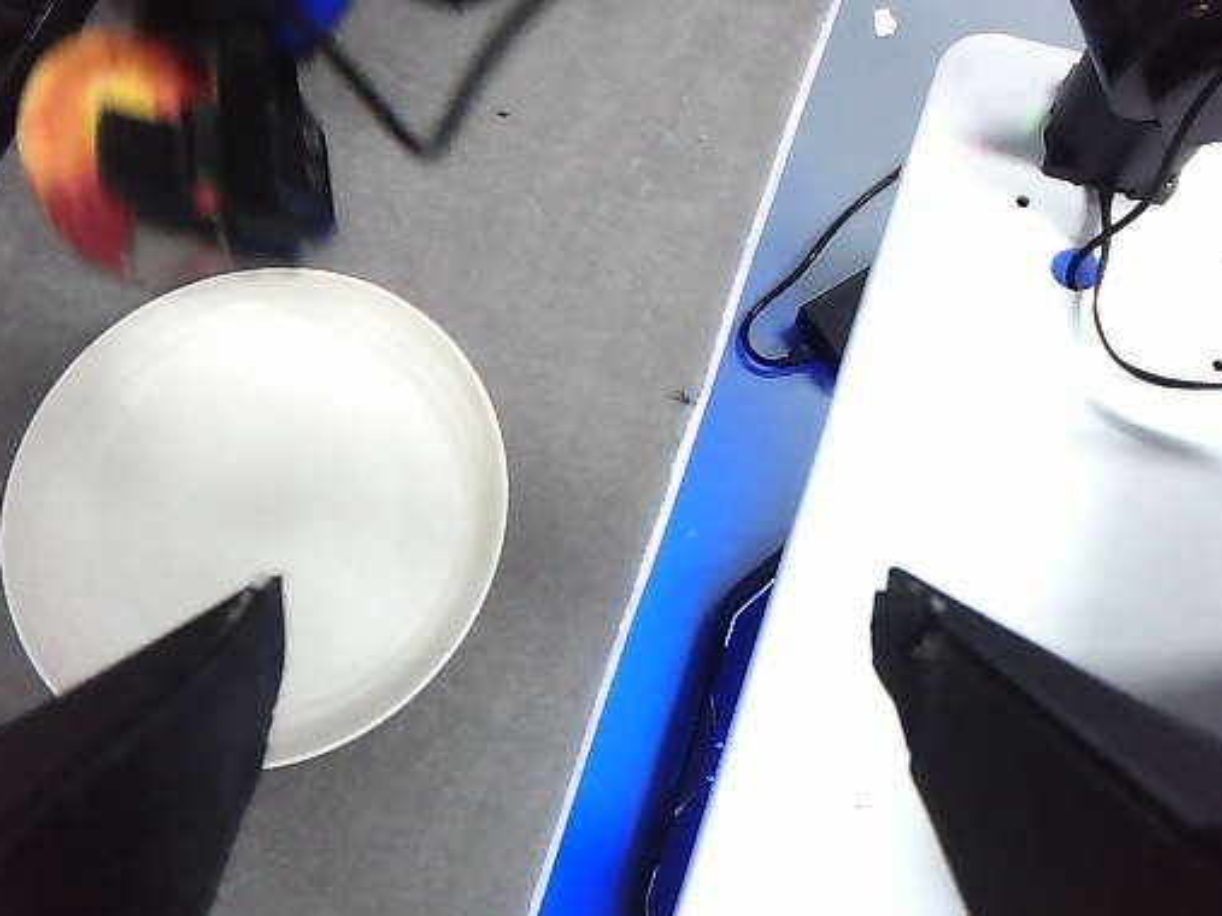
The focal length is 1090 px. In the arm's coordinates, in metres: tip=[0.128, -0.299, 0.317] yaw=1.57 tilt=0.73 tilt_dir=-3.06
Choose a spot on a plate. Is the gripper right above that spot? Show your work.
Plate: at (283, 423)
Going straight down, the gripper lands at: (645, 748)
Offset right in the image ≈ -0.149 m
Offset up in the image ≈ 0.131 m
Image right, in the arm's axes = (cos(yaw), sin(yaw)) = (cos(1.57), sin(1.57)) = (0.001, 1.000)
Image up, in the arm's axes = (-sin(yaw), cos(yaw)) = (-1.000, 0.001)
Move = offset right · image right + offset up · image up = -0.149 · (0.001, 1.000) + 0.131 · (-1.000, 0.001) = (-0.131, -0.149) m
Target = tip + move = (0.128, -0.299) + (-0.131, -0.149) = (-0.003, -0.448) m
Length of the move = √((-0.131)² + (-0.149)²) = 0.198 m
Lined up (within 0.02 m)? 0.198 ≥ 0.02, so no
